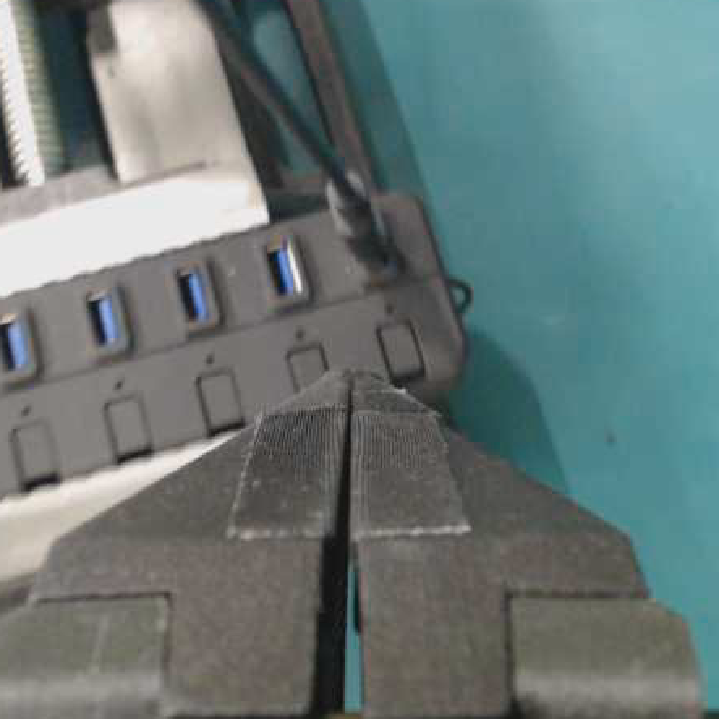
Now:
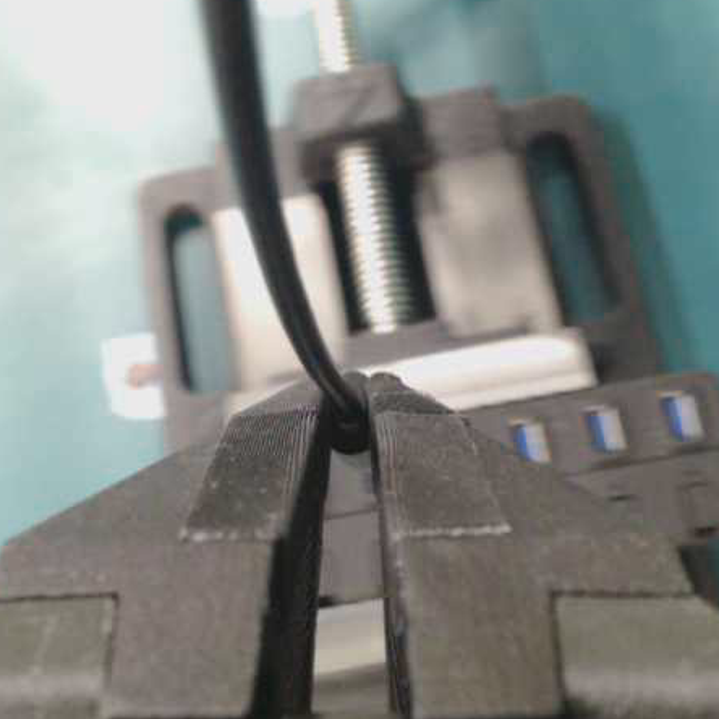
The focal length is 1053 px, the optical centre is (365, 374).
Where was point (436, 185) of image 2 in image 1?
[108, 25]
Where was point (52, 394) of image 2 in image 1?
out of view
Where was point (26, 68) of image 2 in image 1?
out of view
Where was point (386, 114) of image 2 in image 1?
out of view
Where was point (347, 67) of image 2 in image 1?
out of view
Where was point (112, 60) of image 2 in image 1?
out of view
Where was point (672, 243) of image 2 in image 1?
[395, 82]
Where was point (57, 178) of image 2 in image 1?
out of view
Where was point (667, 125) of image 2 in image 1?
out of view
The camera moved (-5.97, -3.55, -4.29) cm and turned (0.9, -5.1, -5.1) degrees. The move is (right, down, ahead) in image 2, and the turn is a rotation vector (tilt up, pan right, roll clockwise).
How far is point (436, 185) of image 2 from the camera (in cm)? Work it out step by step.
Same point in image 1: (108, 25)
Lens distortion: small
With the camera's turn undone = (108, 25) rotated by (-0.9, 5.1, 5.1) degrees = (237, 32)
Disparity in x = 237 - 436 = -199 px
Pixels from centre = 237 - 365 = -128 px
Depth = (focal length × move right - pixels from centre × move ahead) / disparity = (1053 × (-5.97) - (-128) × (-4.29)) / (-199) = (-6286.41 - 549.12) / (-199) = -6835.53 / (-199) = 34.3 cm
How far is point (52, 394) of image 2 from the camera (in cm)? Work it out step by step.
Same point in image 1: out of view, so can't triangulate
Depth ≈ 36.3 cm
